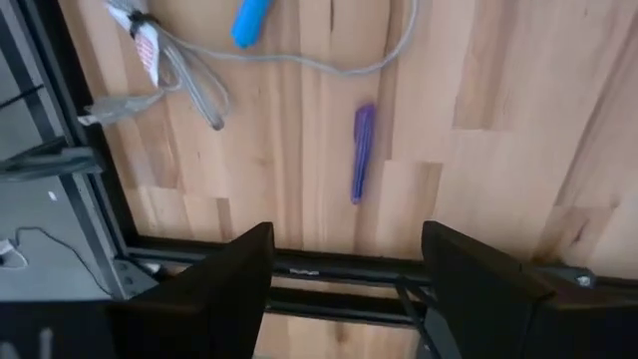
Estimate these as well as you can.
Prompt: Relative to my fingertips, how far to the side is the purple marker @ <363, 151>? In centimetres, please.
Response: About 2.2 cm to the right.

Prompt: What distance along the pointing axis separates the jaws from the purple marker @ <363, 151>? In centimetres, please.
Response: 14.9 cm along the approach axis.

